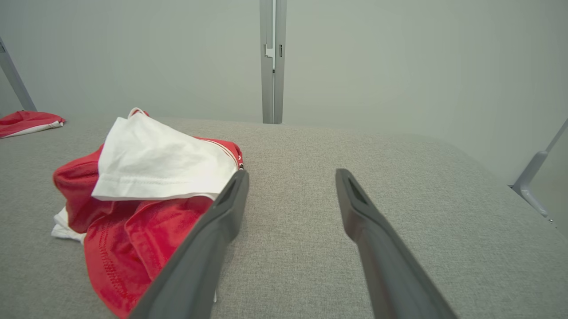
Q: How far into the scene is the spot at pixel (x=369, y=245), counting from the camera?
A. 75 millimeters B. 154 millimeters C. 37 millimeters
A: A.
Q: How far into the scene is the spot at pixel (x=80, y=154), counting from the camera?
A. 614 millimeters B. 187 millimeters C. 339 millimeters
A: C.
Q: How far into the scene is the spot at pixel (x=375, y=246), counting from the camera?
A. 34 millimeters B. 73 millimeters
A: B.
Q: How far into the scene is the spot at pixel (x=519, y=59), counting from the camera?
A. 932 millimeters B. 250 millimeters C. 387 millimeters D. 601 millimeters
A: D.
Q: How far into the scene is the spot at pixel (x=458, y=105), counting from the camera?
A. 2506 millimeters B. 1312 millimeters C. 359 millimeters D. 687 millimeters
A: D.
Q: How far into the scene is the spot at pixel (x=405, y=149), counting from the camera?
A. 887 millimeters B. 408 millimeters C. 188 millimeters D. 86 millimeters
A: B.
